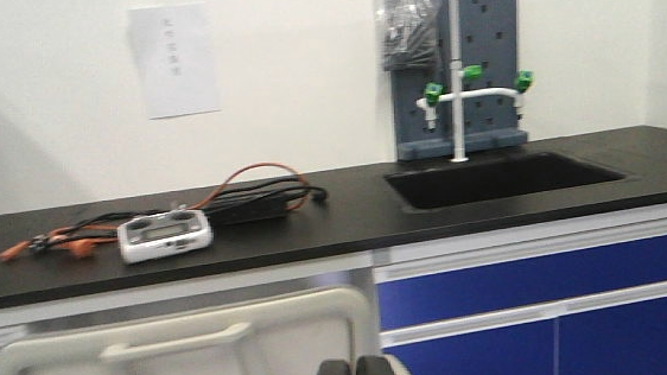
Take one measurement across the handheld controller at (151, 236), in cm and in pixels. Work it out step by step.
True size ≈ 17.5 cm
Edges: (117, 244), (210, 225)
Apparent size = √((210 − 117)² + (244 − 225)²) = 95 px
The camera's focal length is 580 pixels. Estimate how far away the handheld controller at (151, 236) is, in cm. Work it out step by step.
Distance from the camera = focal length × true size ÷ apparent size = 580 × 17.5 ÷ 95 = 106.8 cm
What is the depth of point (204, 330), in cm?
61.2
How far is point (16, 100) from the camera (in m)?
1.587
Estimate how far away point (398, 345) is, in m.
1.220
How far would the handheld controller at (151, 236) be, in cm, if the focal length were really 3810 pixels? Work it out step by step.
Distance from the camera = focal length × true size ÷ apparent size = 3810 × 17.5 ÷ 95 = 701.8 cm
